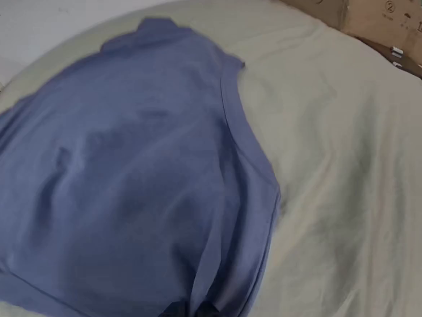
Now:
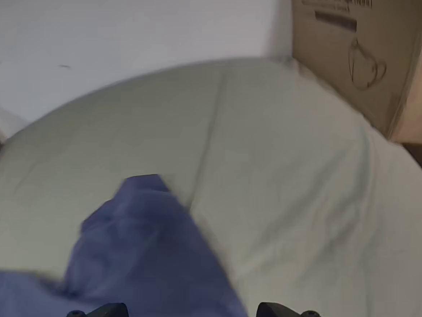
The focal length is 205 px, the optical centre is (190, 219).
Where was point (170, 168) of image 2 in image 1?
hidden
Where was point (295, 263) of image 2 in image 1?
[254, 50]
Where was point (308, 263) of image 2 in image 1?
[264, 50]
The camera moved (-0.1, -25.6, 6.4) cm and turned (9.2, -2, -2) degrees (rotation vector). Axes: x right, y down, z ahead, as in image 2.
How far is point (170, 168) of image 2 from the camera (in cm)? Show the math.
Same point in image 1: hidden, so can't triangulate
Depth: about 31.4 cm
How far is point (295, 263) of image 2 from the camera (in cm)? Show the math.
Same point in image 1: (254, 50)
Lens distortion: too large to triangulate
Depth: about 20.0 cm
